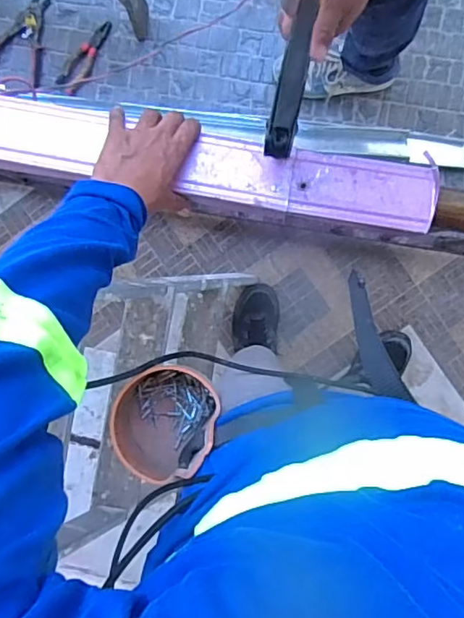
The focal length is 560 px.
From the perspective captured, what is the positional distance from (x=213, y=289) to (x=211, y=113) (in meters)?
0.48

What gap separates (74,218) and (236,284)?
86.2 centimetres

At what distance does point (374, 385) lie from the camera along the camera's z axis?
1.44 metres

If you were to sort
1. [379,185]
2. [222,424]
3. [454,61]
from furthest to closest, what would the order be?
[454,61] → [379,185] → [222,424]

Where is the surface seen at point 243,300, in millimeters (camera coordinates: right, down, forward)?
(29, -23, 1397)

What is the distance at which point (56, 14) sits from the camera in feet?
4.46

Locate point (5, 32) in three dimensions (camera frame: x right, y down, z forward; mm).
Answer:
(-572, -700, 1372)

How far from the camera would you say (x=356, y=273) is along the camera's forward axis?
56.28 inches

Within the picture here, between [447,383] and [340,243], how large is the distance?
452mm

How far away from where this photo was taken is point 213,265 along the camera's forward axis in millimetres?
1427

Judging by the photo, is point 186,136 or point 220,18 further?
point 220,18

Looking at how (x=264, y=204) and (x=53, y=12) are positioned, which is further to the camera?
(x=53, y=12)

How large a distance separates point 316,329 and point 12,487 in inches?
48.30

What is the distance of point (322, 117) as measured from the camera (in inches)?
53.59

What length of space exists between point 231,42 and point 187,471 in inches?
45.69

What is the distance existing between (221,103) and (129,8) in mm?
301

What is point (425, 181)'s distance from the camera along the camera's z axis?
612 millimetres

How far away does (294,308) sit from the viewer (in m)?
1.43

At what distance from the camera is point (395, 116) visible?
1.37 meters

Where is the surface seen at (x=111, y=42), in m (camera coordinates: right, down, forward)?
(-0.300, -0.668, 1.362)

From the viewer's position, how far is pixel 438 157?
1347 millimetres

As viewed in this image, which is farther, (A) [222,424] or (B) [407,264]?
(B) [407,264]

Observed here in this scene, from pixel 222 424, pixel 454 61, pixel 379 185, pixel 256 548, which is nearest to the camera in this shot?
pixel 256 548
